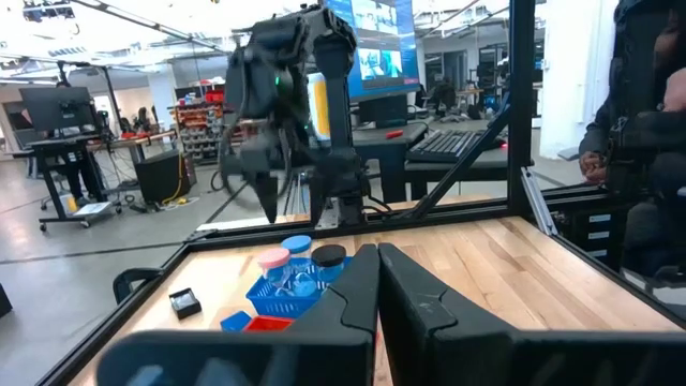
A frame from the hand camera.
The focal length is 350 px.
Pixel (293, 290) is 5.9 cm above the table.
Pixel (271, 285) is 6.7 cm above the table.
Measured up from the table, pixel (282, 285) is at 6.6 cm.
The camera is 31.2 cm above the table.
